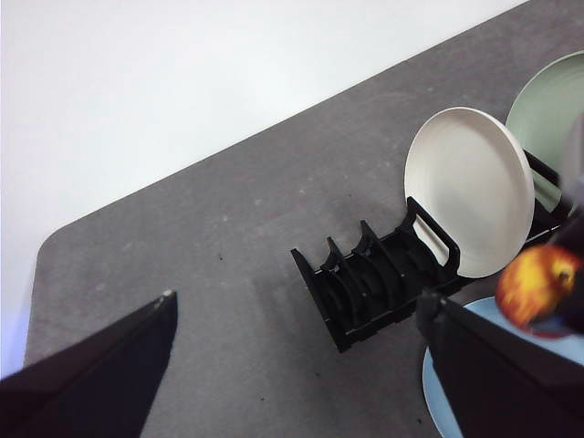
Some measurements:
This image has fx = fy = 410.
1. Camera-to-apple at (539,288) range in cm? Just the number.
26.7
2. Depth to the rack at (364,288), please. Give it in cm. Just the number.
53.5
3. What's the distance from my viewpoint to the surface at (24,169) in cm? Just the number.
75.9
4. Could you estimate how far the surface at (44,245) is from the camera in cm? Just the number.
84.0
